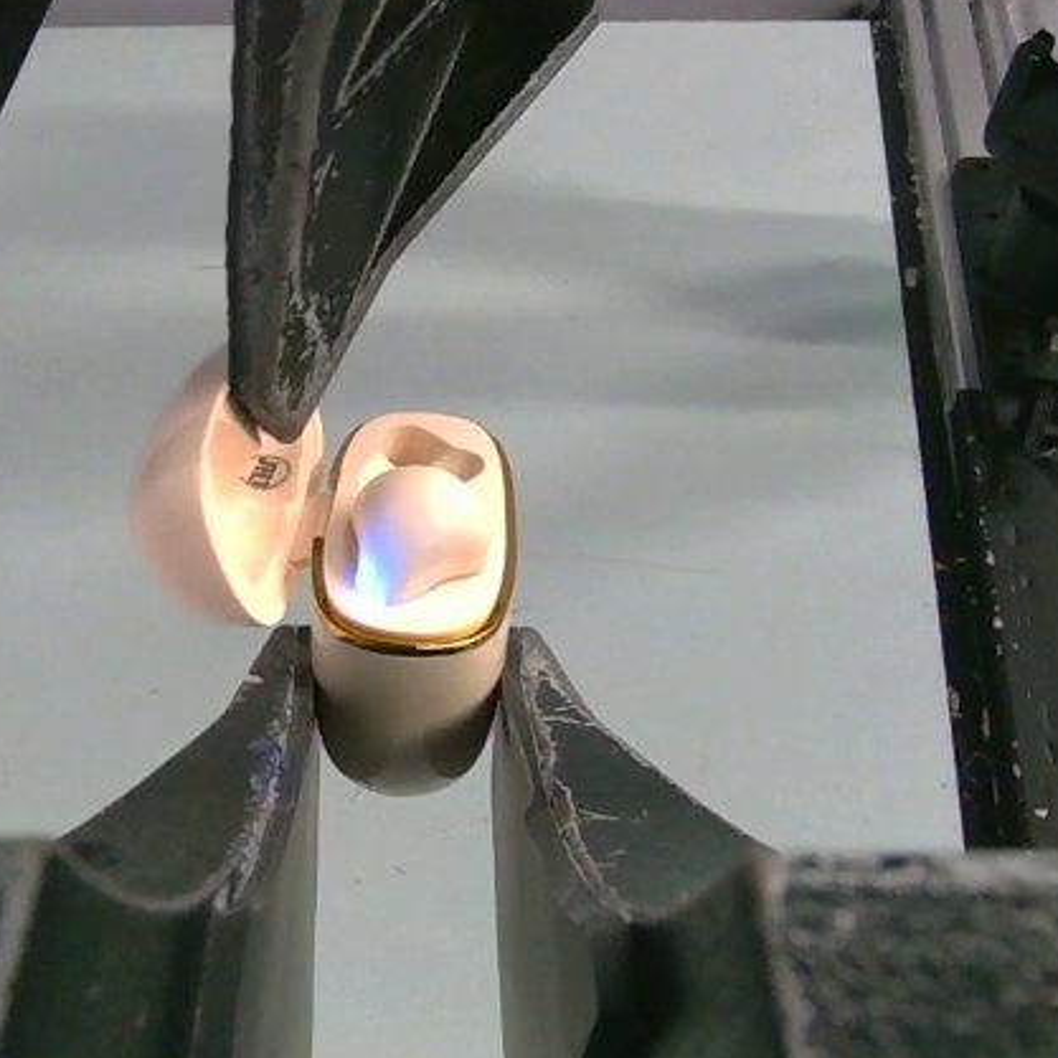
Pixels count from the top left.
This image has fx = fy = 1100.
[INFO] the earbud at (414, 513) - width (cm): 1.4
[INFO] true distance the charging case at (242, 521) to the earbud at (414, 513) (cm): 1.9
